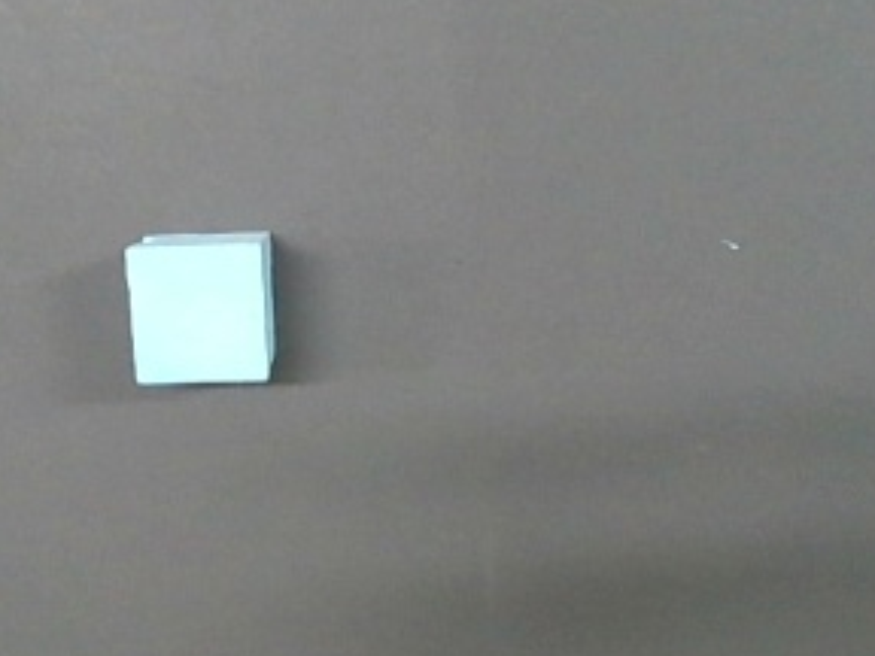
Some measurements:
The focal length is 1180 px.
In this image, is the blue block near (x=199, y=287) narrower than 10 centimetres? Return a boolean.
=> true
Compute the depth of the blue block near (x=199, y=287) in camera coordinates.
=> about 50.1 centimetres
